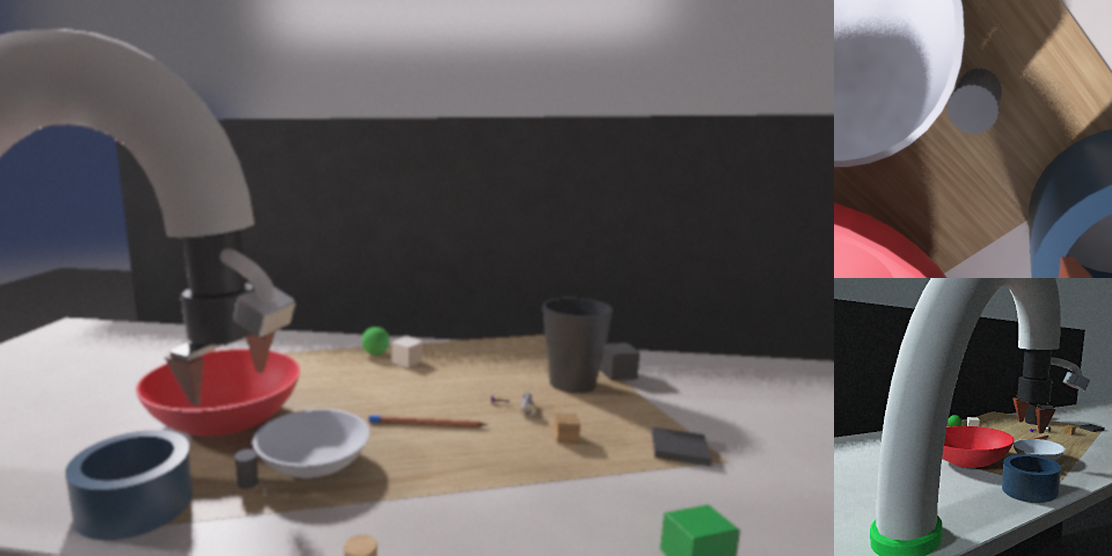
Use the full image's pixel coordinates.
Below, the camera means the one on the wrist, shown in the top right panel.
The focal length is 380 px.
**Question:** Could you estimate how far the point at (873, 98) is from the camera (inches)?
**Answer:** 7.0 in

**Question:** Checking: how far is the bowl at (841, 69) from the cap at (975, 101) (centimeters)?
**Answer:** 6.9 cm

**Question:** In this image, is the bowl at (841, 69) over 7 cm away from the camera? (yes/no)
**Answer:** Yes

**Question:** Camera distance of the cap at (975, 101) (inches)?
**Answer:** 5.9 in

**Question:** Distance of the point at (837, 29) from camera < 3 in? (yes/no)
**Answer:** No

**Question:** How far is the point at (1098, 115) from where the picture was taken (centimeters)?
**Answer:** 17.6 cm

